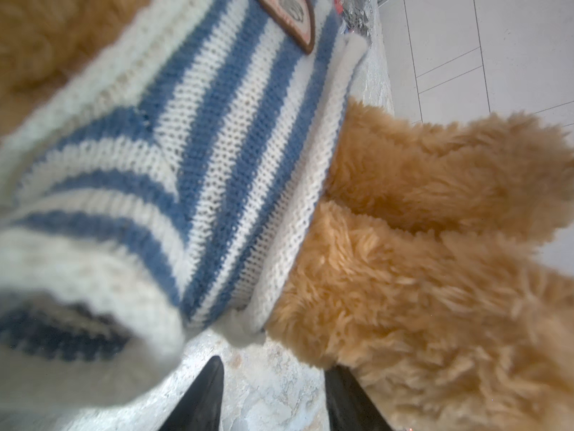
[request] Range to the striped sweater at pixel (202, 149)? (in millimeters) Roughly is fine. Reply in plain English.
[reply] Along the camera's viewing axis, the striped sweater at pixel (202, 149) is 65 millimetres out.
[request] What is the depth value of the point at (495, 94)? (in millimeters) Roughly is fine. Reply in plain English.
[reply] The point at (495, 94) has a depth from the camera of 552 millimetres.
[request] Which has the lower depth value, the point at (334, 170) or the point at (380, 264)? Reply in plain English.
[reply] The nearer to the camera, of the point at (334, 170) and the point at (380, 264), is the point at (380, 264).
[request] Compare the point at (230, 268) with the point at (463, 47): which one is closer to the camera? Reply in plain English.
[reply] Between the point at (230, 268) and the point at (463, 47), the one closer to the camera is the point at (230, 268).
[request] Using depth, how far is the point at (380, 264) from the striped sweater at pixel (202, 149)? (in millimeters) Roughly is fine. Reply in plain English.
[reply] The estimated distance from the striped sweater at pixel (202, 149) to the point at (380, 264) is 62 millimetres.
